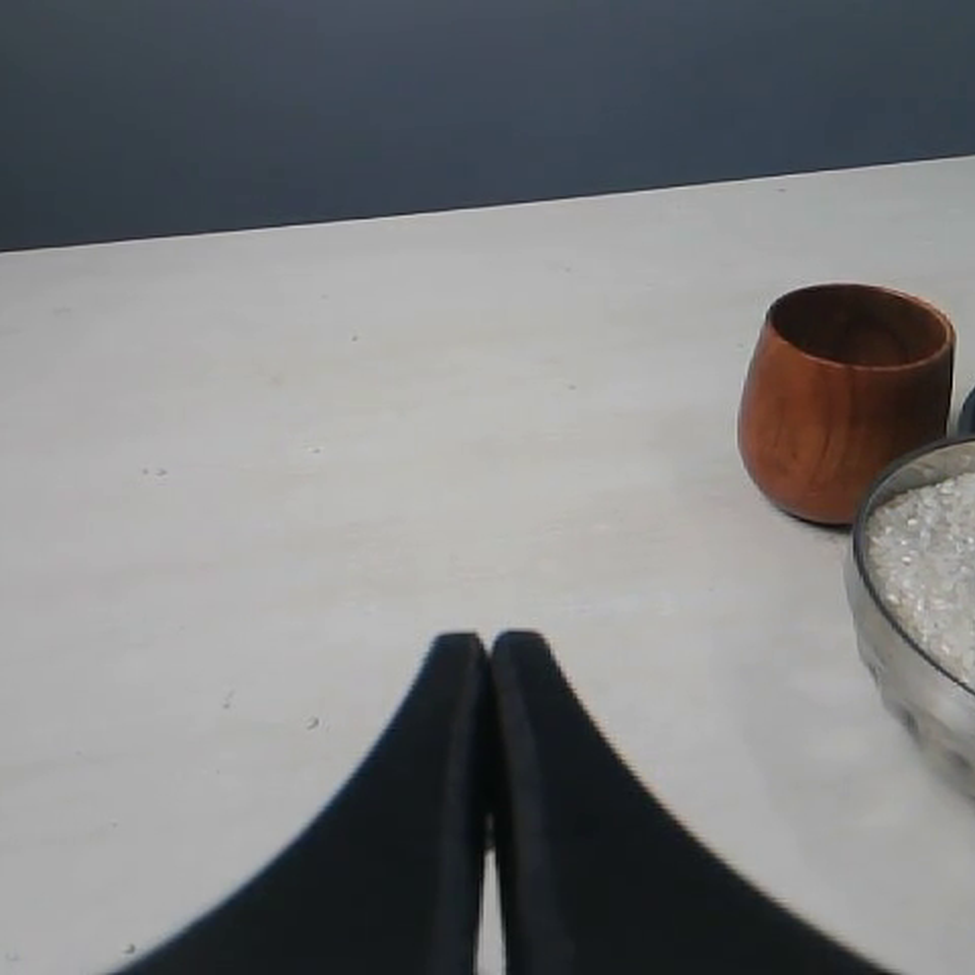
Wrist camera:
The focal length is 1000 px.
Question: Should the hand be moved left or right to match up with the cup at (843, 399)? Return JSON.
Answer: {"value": "right"}

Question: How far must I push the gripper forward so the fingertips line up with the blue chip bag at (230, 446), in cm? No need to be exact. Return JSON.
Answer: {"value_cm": null}

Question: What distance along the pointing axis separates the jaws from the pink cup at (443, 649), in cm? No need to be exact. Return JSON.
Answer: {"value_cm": null}

